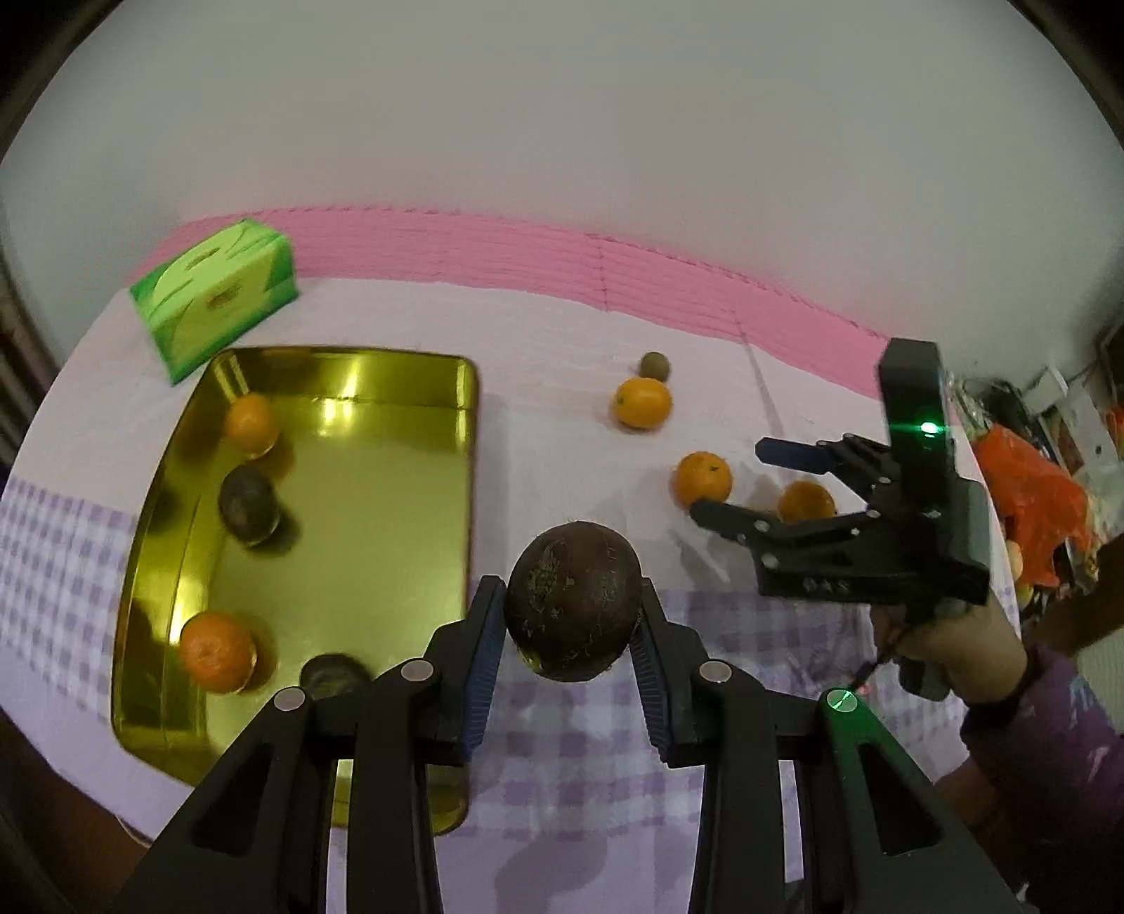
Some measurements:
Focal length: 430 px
Turning the image 90 degrees clockwise, in which half would the gold tray at pixel column 364, row 566 land, top or bottom? -> Top.
Which way should I slide the crop box to centre the green box at pixel column 236, row 299, right or left? -> Left.
